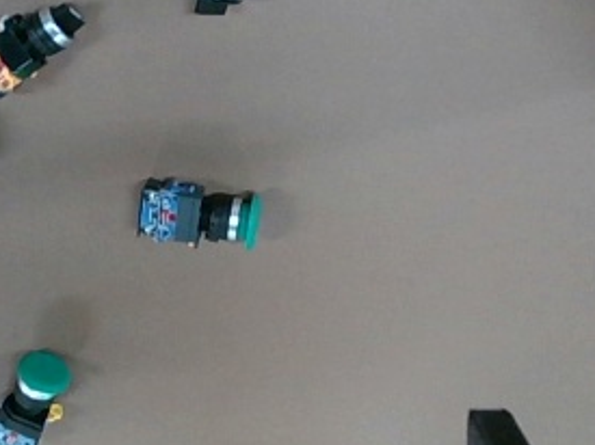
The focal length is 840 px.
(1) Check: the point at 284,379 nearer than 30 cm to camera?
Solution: No.
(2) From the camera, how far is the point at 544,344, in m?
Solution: About 0.629 m.
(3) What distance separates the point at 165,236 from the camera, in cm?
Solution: Looks like 55.5 cm.
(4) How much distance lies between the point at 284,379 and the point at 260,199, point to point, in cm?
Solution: approx 14.3 cm
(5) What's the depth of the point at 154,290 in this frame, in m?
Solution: Close to 0.603 m.
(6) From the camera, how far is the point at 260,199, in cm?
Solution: The point at 260,199 sits about 57.8 cm away.
